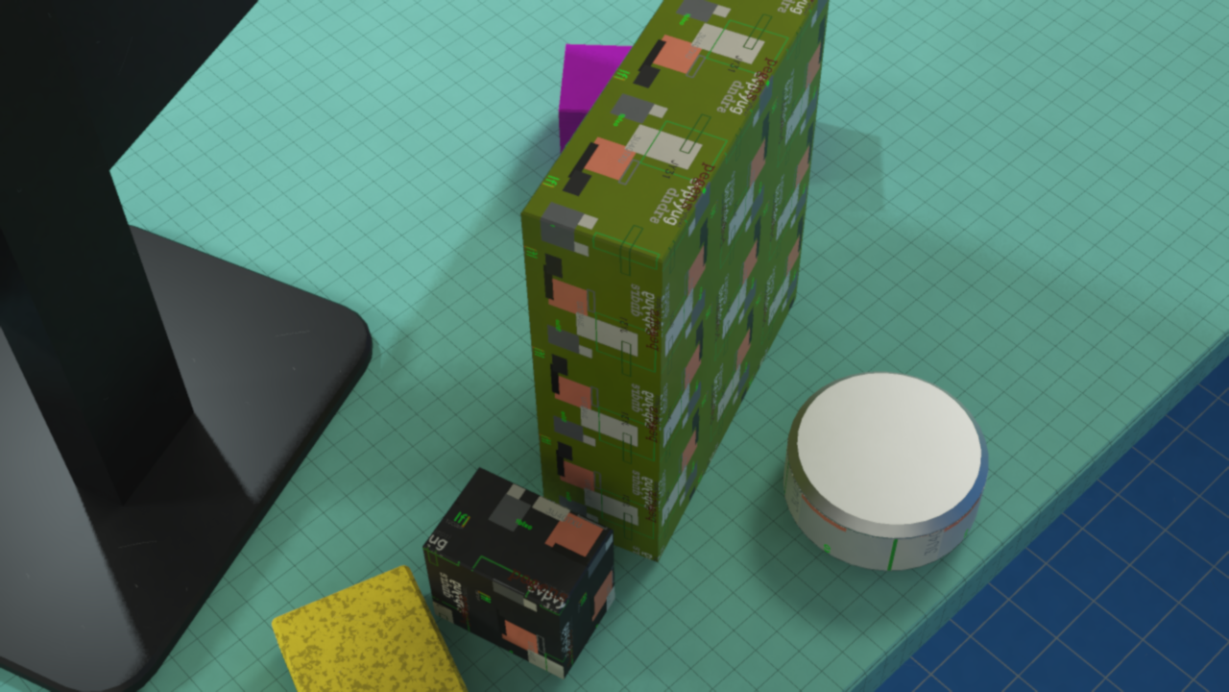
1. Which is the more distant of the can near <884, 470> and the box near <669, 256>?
the can
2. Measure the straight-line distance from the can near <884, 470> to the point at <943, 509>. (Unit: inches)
1.2 in
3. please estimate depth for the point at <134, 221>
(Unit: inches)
34.2 in
